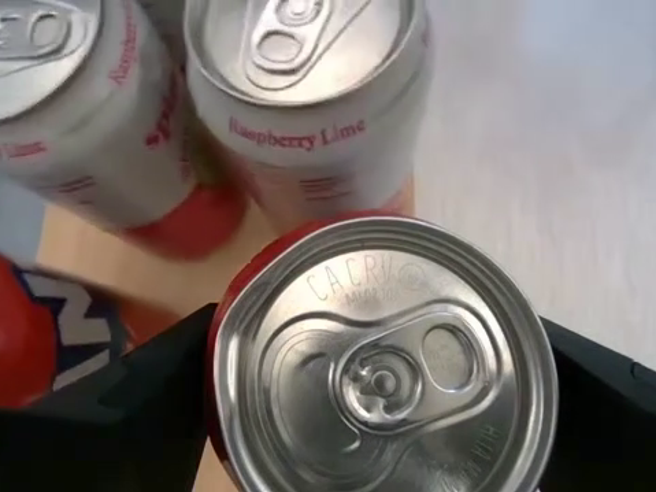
Along the viewing direction, how far away is point <306, 339>, in centimeters? No need to be exact. 7 centimetres
Give me the range from the camera to point <489, 213>. Measure in centimeters. No need to be exact. 36 centimetres
Need to know the nearer one: point <102, 187> or point <585, 36>. point <102, 187>
How far from point <507, 414> is point <306, 339>, in centimeters? No need to be exact. 3 centimetres
Find the distance between point <506, 78> and the camera. Measure in centimeters. No need to be exact. 39 centimetres
Point <432, 99>: how much farther than point <507, 414>, in centimeters? No need to be exact. 32 centimetres
